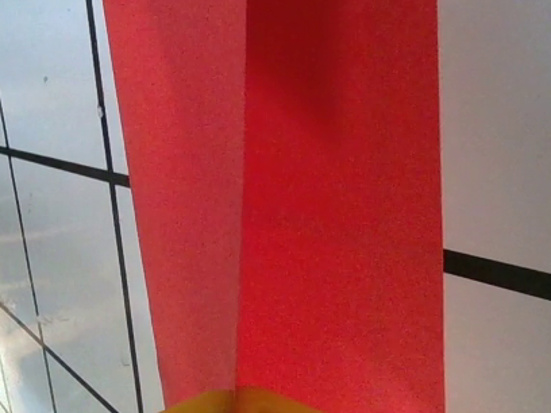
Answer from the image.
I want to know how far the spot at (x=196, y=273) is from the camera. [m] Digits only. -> 0.141
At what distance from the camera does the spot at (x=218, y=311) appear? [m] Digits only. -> 0.137
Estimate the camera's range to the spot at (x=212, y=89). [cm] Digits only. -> 11.9
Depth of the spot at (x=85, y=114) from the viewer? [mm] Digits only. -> 169
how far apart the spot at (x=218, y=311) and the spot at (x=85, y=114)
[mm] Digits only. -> 80
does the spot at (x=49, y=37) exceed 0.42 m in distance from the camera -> no
